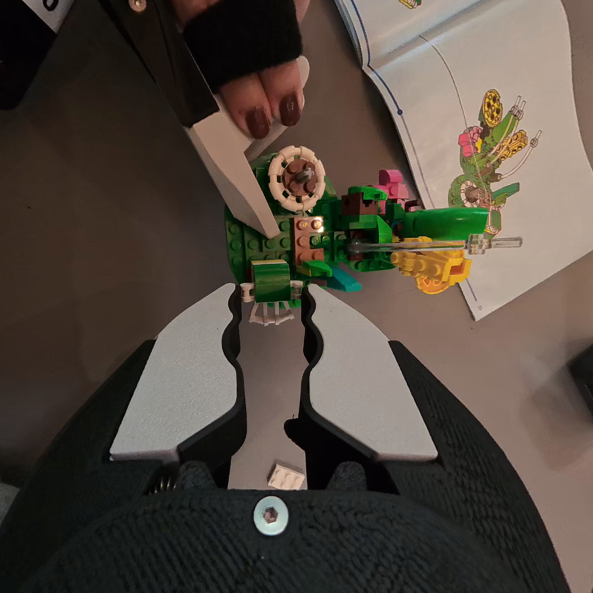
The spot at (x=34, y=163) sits 0.174 metres from the camera.
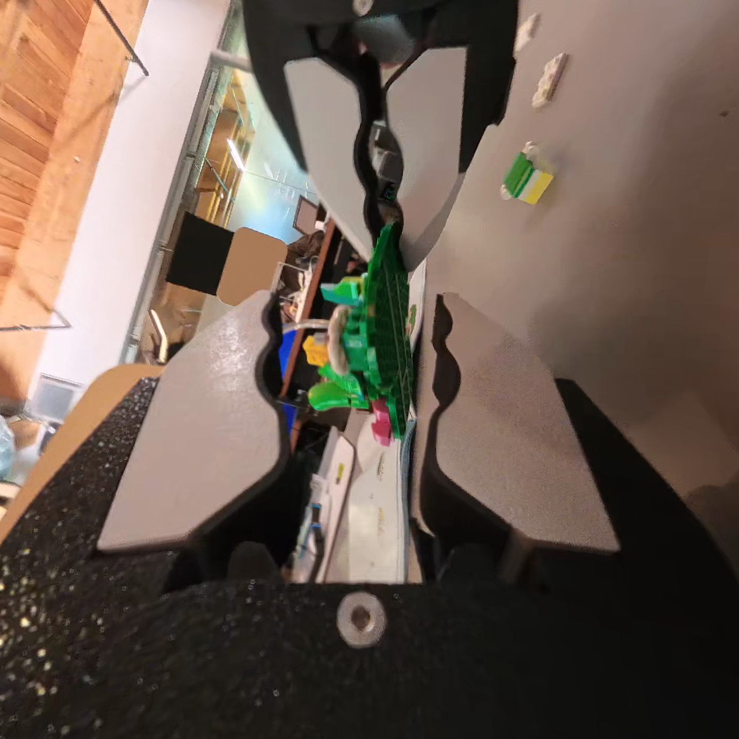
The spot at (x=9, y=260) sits 3.426 metres from the camera.
